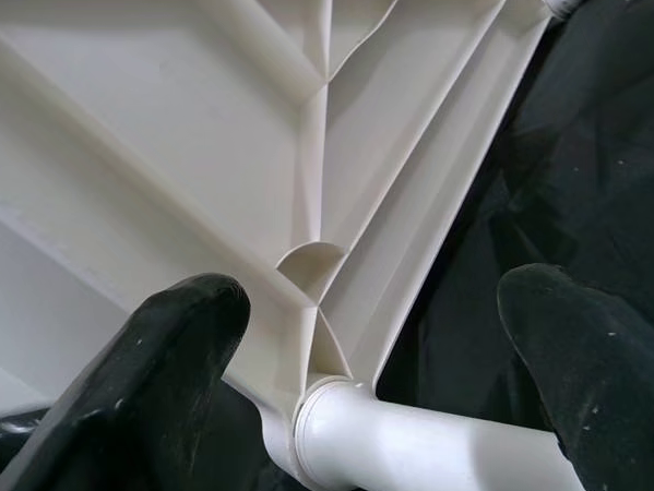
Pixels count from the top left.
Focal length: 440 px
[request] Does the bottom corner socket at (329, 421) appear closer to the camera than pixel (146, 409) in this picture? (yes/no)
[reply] no
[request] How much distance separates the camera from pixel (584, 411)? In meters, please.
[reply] I'd estimate 0.070 meters.
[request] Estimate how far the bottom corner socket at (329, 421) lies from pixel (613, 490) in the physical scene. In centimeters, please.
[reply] 15.4 centimeters or so.
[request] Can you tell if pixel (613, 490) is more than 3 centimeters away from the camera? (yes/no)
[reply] yes
